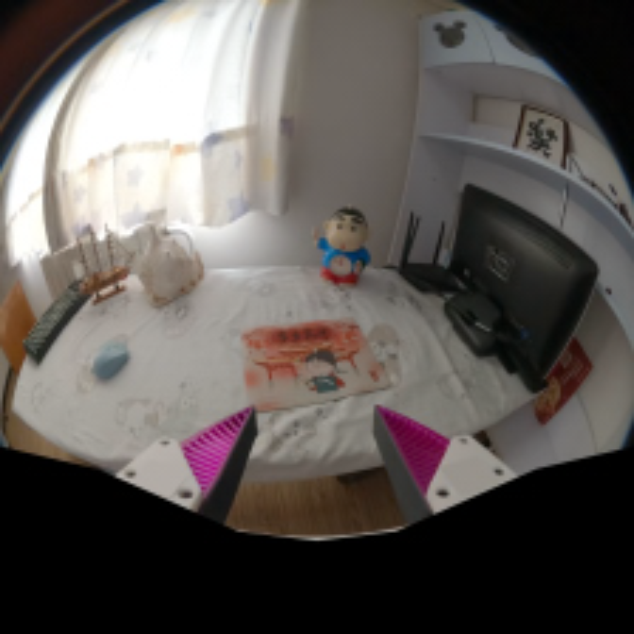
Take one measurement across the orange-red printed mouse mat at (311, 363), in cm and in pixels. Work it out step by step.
True size: about 26.5 cm
Opposite edges: (243, 371), (376, 356)
Size in the image = sqrt((376 - 243)^2 + (371 - 356)^2) = 134 px
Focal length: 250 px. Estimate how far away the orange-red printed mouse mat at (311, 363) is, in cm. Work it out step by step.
Depth = focal length * true size / size in the image = 250 * 26.5 / 134 = 49.4 cm
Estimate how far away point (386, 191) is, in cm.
84.9
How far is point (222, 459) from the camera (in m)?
0.087
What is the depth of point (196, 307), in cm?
55.9
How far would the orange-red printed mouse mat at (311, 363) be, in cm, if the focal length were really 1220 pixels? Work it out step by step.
Depth = focal length * true size / size in the image = 1220 * 26.5 / 134 = 241.3 cm
